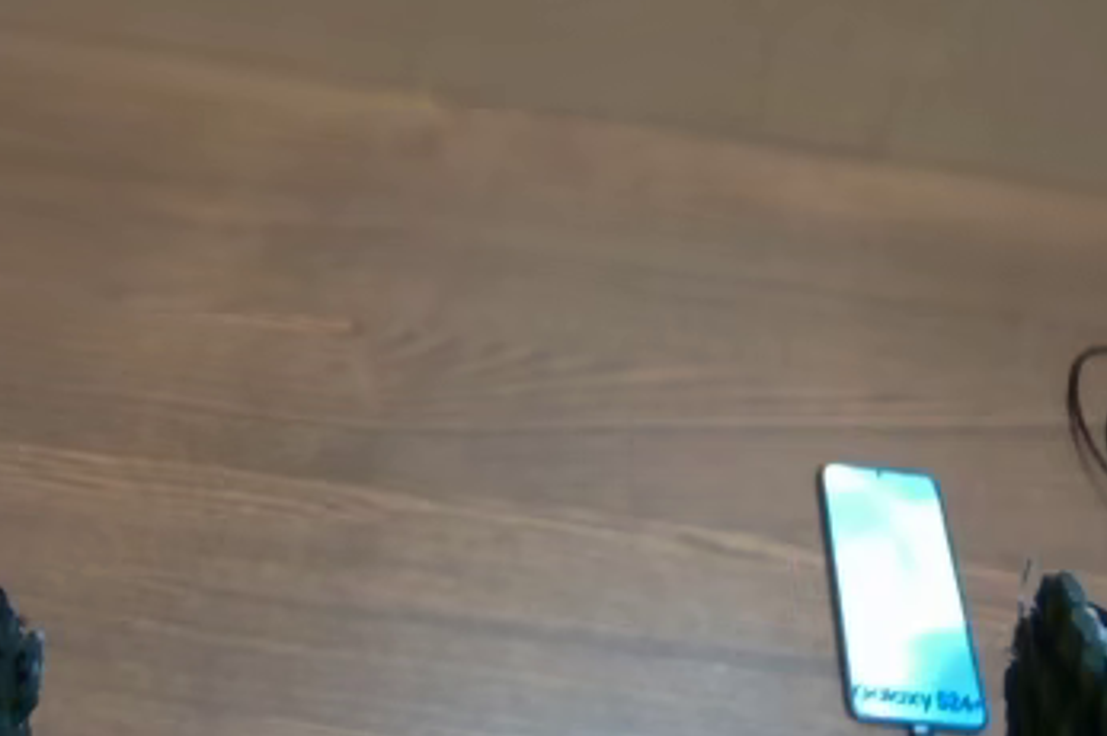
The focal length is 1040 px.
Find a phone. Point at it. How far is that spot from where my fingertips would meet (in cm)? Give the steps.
Where the fingertips would meet: at (523, 645), depth ≈ 9.5 cm
Phone: at (903, 632), depth ≈ 58.5 cm
Forward = object depth - fingertip depth = 58.5 - 9.5 = 49.0 cm
Right of the fingertips ≈ 21.0 cm
Down from the fingertips ≈ 16.7 cm
Distance = sqrt(forward^2 + right^2 + down^2) = sqrt(49.0^2 + 21.0^2 + 16.7^2) = 55.9 cm
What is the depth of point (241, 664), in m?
0.529
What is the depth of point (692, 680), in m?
0.555
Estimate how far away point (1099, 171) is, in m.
0.885
